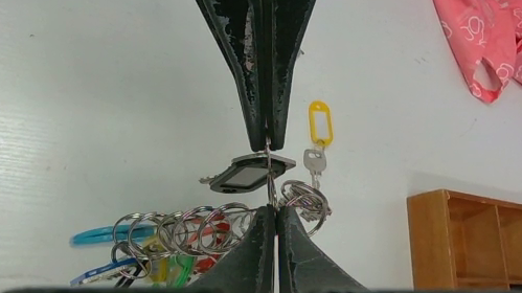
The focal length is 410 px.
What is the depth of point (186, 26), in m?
0.36
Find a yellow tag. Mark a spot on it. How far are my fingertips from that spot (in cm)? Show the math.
Where the fingertips would meet: pixel (278, 214), depth ≈ 14.9 cm
Yellow tag: pixel (319, 111), depth ≈ 41.1 cm
Forward = object depth - fingertip depth = 41.1 - 14.9 = 26.2 cm
Right of the fingertips ≈ 3.8 cm
Down from the fingertips ≈ -7.3 cm
Total distance = √(forward² + right² + down²) = √(26.2² + 3.8² + (-7.3)²) = 27.5 cm
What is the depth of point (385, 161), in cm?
44.3
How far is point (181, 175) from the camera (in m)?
0.32
